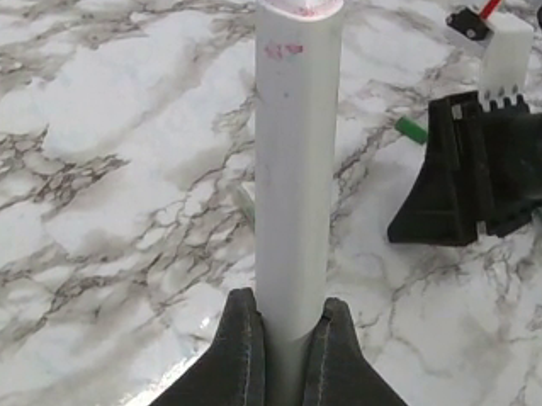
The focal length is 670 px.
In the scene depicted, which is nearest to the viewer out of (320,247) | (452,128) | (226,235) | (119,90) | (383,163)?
(320,247)

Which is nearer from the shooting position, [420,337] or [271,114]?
[271,114]

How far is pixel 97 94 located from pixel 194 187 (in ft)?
0.323

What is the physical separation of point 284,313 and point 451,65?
58.9 cm

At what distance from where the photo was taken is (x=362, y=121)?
0.578 m

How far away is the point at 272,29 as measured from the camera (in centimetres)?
9.0

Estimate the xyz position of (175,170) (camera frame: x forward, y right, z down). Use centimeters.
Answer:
(48.8, -6.7, -2.3)

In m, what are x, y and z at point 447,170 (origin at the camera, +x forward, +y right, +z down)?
(0.435, 0.117, -0.021)

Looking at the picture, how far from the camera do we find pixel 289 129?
9.9 centimetres

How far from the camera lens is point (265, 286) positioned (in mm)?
118

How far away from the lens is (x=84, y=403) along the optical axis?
38.9 centimetres

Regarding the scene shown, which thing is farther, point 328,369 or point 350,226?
point 350,226

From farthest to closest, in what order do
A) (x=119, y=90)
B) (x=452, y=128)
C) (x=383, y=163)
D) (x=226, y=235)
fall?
(x=383, y=163)
(x=119, y=90)
(x=226, y=235)
(x=452, y=128)

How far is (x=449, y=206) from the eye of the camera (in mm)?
457

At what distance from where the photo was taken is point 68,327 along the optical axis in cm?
40.8

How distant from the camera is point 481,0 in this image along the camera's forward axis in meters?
0.421

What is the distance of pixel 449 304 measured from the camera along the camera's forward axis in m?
0.511

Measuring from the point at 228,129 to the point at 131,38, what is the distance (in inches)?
4.13

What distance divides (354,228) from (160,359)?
0.184 m

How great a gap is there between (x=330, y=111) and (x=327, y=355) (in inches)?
1.49

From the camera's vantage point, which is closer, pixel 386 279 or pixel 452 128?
pixel 452 128

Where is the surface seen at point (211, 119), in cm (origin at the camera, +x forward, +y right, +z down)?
(52.2, -4.5, -6.4)

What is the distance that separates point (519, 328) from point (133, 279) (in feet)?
1.010
